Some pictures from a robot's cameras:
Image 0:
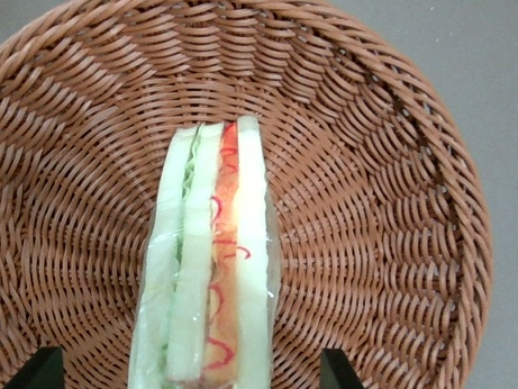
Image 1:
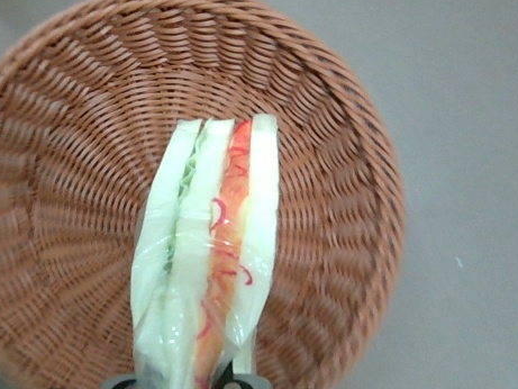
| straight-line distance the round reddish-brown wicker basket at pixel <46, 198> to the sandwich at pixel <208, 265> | 209 millimeters |
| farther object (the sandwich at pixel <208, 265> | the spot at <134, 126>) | the spot at <134, 126> |
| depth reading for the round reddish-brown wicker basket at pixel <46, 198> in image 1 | 306 millimeters |
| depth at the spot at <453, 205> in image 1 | 327 millimeters |
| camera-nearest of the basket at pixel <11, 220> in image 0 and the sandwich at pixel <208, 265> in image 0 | the sandwich |
